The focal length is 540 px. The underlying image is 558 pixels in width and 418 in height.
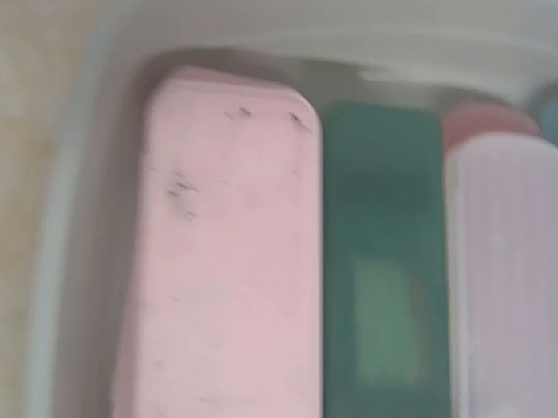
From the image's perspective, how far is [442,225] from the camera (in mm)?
304

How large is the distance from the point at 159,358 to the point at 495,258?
0.189 m

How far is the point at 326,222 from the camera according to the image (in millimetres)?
279

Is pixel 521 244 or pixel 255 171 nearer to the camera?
pixel 255 171

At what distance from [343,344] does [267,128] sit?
10.6 centimetres

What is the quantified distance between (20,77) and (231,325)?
0.576 feet

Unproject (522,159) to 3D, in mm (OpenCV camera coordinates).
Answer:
(140, -28, 319)

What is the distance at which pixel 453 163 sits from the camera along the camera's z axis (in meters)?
0.314

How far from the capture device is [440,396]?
29.8 centimetres

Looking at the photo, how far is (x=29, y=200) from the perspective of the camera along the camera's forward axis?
0.286 m

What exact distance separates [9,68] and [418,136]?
0.765 ft

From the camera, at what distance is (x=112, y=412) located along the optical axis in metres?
0.252

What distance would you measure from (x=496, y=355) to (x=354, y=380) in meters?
0.085

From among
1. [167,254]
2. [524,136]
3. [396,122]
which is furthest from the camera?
[524,136]

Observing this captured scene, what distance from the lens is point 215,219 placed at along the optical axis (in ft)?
0.828

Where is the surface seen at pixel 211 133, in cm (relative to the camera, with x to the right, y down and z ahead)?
(-3.3, -3.5, 25.5)

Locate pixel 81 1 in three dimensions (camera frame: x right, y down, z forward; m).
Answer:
(-0.118, -0.115, 0.300)

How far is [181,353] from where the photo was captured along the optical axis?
0.801 ft

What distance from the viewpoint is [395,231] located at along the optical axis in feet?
0.963

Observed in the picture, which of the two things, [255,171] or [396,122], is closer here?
[255,171]

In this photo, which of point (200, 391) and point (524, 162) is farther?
point (524, 162)

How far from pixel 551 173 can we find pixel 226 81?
0.197 meters

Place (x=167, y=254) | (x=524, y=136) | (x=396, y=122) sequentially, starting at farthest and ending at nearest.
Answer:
1. (x=524, y=136)
2. (x=396, y=122)
3. (x=167, y=254)
